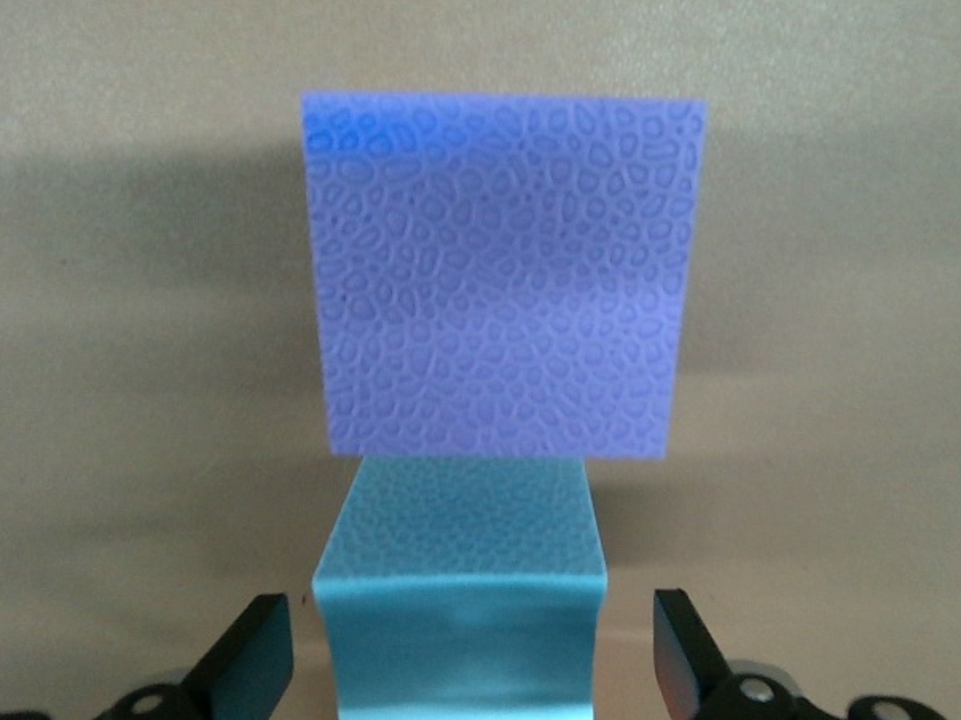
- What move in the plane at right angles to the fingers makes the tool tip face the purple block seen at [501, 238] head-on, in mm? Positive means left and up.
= -8, 89
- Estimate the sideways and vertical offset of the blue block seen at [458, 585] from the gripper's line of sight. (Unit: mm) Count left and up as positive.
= 0, 27
